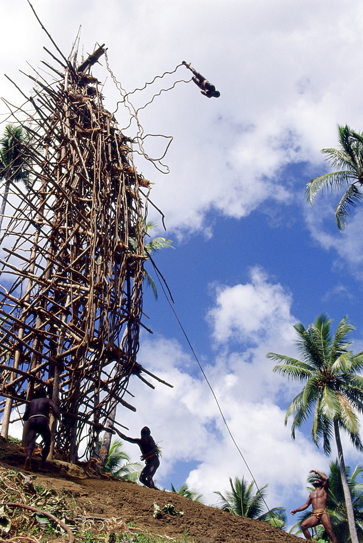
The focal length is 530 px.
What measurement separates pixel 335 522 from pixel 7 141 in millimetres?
19757

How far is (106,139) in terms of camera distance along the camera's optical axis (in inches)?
429

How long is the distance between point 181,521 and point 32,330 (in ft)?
12.3

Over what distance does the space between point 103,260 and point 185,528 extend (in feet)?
15.3

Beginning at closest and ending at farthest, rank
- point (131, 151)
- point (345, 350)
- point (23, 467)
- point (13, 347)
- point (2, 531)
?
point (2, 531) → point (23, 467) → point (13, 347) → point (131, 151) → point (345, 350)

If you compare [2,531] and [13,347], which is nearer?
[2,531]

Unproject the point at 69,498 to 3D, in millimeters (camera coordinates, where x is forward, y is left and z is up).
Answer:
(6402, 1361, -2759)

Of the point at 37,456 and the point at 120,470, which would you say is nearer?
the point at 37,456

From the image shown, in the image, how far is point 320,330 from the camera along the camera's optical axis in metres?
21.8

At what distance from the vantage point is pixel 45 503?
577 centimetres

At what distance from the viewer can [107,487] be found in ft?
25.6

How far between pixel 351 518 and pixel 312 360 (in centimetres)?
602

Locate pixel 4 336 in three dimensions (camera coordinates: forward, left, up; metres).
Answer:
(8.60, 2.88, -1.07)

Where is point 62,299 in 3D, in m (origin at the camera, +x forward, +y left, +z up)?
(9.62, 2.18, -0.51)

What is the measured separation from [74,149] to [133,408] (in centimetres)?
520

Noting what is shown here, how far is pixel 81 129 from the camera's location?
439 inches

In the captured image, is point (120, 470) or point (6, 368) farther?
point (120, 470)

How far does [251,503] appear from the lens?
20.5m

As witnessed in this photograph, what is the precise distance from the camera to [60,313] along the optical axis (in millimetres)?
9562

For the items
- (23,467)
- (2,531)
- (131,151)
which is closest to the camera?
(2,531)

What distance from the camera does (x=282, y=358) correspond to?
22156mm

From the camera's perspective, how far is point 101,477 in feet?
28.1

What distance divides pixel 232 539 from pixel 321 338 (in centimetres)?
1546
